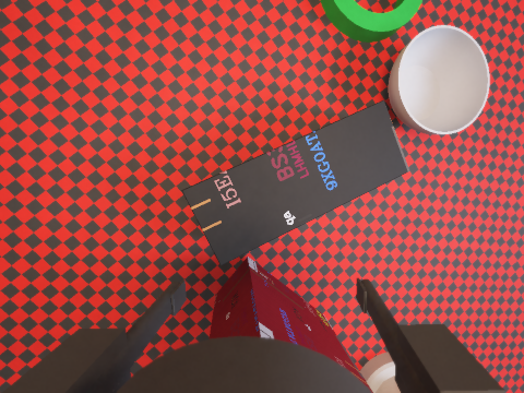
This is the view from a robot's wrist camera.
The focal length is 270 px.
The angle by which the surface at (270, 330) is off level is 90 deg.
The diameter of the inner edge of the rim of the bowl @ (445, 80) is 3.9 inches.
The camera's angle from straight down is 7 deg.
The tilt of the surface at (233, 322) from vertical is 0 deg.
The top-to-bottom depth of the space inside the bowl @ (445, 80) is 1.7 inches.
